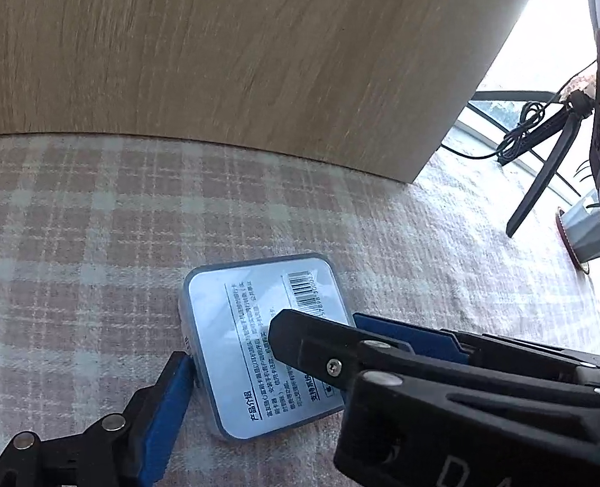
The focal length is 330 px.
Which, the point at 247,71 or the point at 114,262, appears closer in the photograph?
the point at 114,262

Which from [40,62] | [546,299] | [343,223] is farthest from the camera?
[546,299]

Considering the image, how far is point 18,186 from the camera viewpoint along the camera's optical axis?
11.1 centimetres

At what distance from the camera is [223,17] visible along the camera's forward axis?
0.12m

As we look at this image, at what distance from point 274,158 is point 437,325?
5.36 inches

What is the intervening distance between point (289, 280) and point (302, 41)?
115mm

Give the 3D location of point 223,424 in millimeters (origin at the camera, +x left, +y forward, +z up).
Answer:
(22, 85, -54)

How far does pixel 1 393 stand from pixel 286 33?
0.20 m

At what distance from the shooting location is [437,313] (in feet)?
0.60

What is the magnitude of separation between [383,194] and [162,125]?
142mm

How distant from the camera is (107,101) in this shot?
0.435ft

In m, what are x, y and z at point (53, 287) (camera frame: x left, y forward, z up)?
(0.098, 0.102, -0.016)

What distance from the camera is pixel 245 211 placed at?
15.8 centimetres

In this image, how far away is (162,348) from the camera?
11.2 cm

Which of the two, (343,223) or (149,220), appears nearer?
(149,220)

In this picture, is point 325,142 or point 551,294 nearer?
point 325,142

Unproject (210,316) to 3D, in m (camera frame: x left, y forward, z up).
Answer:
(0.027, 0.094, -0.022)

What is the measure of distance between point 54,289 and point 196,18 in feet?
0.43

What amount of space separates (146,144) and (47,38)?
3.20 inches

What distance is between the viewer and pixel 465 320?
192 mm

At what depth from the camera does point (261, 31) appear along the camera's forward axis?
0.425 ft

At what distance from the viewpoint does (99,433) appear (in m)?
0.06

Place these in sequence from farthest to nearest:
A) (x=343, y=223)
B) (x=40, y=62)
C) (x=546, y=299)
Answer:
1. (x=546, y=299)
2. (x=343, y=223)
3. (x=40, y=62)
